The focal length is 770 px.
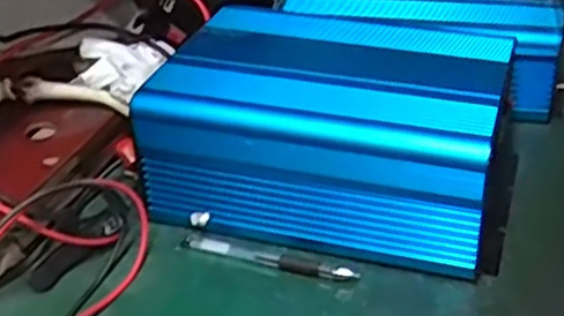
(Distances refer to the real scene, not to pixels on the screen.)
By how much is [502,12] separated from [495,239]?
245 mm

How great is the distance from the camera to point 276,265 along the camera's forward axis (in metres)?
0.554

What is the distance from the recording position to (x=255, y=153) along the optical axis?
53.8cm

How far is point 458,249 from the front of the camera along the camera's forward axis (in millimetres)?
522

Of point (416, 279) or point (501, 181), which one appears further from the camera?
point (501, 181)

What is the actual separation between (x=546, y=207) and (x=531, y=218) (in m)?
0.025

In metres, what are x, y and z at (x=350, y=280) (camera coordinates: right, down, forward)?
(0.048, 0.085, 0.536)

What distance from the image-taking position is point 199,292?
53.5 cm

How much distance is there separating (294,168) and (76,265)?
0.169 metres

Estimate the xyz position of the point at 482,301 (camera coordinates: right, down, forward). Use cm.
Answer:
(13.6, 9.7, 51.7)

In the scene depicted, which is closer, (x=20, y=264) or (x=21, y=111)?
(x=20, y=264)

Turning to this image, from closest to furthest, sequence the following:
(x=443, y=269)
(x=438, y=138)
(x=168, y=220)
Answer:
(x=438, y=138)
(x=443, y=269)
(x=168, y=220)

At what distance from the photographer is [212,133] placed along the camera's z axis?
541 millimetres

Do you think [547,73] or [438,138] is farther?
[547,73]

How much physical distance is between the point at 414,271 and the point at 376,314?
0.046m

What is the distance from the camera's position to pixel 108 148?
62.7cm

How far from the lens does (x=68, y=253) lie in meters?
0.557

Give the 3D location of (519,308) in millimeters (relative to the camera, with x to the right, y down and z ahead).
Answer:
(158, 101, 509)

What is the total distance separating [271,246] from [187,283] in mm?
65

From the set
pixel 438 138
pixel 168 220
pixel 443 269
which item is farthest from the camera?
pixel 168 220

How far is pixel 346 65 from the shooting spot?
1.970 feet

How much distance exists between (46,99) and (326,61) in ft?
0.725

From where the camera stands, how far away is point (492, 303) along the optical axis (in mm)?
514
